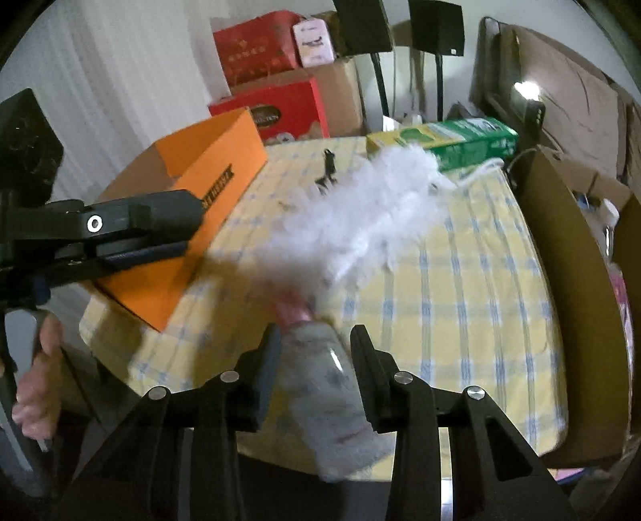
Q1. So how far away from us is the duster @ (361,225) in this picture? I need it in centimetres. Leave out the unit.
A1. 15.8

Q2. What's the z-distance of point (229,275) from the camera? I need it in centimetres. Leave out the unit.
A2. 23.0

Q3. How far back from the lens is point (222,111)? I need it in centimetres. Leave out the unit.
A3. 58.6

